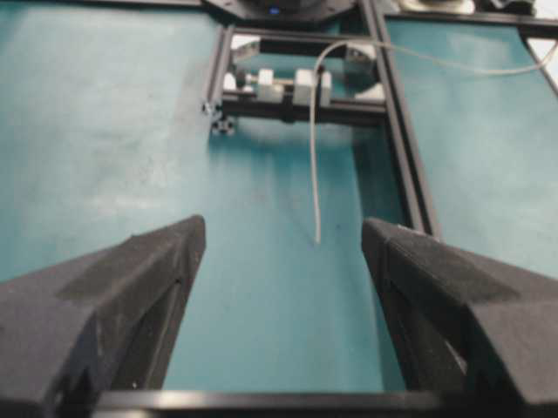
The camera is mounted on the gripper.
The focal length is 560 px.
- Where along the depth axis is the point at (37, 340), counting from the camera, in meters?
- 0.090m
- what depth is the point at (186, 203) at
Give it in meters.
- 0.452m
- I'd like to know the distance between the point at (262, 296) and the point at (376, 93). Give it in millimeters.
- 246mm
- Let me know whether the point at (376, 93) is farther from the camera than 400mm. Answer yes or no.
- Yes
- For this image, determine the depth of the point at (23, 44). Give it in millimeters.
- 631mm
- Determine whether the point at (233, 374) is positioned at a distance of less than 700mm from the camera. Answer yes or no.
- Yes
